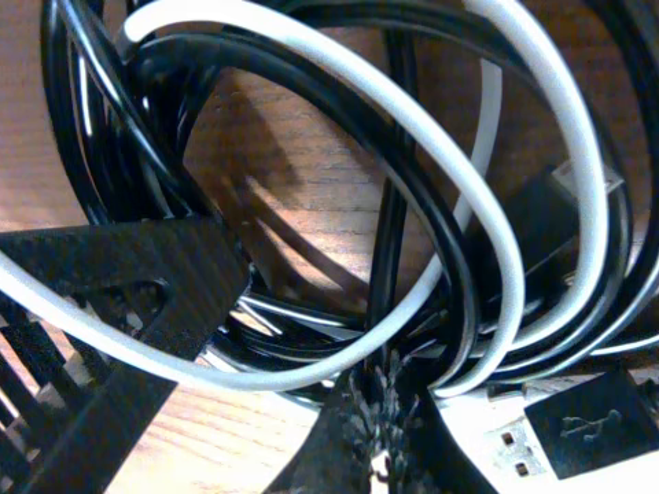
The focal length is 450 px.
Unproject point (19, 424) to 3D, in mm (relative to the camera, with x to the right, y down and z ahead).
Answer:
(-45, 26, 69)

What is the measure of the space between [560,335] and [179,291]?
0.223ft

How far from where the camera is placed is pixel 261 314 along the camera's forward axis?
0.107 metres

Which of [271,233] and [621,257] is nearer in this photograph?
[621,257]

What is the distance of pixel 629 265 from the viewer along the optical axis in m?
0.071

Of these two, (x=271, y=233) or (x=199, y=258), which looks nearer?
(x=199, y=258)

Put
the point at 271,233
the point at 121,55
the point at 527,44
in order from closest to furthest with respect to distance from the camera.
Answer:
the point at 527,44 < the point at 121,55 < the point at 271,233

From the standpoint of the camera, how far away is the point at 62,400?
71mm

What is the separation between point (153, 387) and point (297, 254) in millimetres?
42

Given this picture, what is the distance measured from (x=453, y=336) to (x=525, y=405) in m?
0.026

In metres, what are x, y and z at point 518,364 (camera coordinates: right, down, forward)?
(0.037, 0.023, 0.083)

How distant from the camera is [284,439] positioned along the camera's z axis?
14.2 cm

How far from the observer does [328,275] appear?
10.4 cm

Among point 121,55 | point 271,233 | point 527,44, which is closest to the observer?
point 527,44

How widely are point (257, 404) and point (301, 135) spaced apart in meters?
0.088

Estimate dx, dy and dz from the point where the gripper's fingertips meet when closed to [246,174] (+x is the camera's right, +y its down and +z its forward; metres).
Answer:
(-0.027, -0.051, 0.008)

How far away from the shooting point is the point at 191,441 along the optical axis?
0.552ft

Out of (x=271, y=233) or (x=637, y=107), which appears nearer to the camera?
(x=637, y=107)

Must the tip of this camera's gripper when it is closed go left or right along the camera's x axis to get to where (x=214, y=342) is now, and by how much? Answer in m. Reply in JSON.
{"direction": "left", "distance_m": 0.035}

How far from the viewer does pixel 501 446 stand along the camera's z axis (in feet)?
0.325

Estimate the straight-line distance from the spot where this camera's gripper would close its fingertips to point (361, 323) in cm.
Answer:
1.8

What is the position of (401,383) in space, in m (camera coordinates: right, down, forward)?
(0.013, 0.025, 0.081)

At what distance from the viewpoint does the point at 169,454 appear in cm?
18.1

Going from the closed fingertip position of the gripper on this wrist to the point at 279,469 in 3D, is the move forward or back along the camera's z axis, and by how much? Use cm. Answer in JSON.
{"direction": "forward", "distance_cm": 5.6}

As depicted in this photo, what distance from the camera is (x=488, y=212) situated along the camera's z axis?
0.062m

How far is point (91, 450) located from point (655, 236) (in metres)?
0.091
